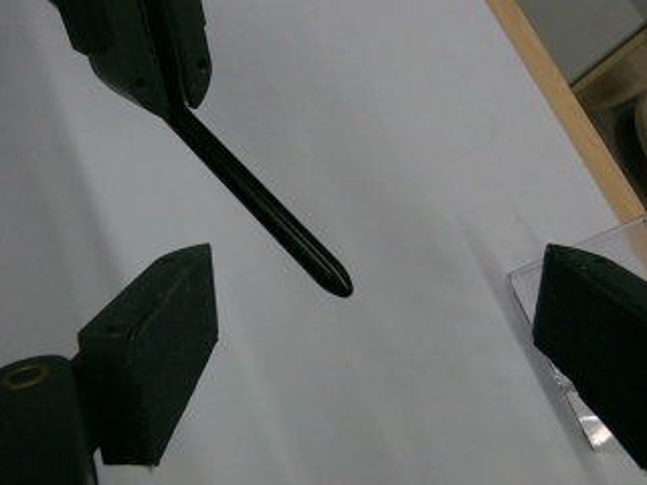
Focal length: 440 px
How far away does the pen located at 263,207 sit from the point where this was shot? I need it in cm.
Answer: 10.9 cm.
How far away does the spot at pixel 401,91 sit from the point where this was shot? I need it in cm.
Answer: 33.5 cm.
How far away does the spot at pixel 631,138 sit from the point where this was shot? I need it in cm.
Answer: 167.6 cm.
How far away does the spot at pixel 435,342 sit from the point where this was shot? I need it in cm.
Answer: 26.1 cm.
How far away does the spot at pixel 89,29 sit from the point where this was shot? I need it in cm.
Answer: 10.8 cm.
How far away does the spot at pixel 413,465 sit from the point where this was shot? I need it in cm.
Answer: 22.7 cm.
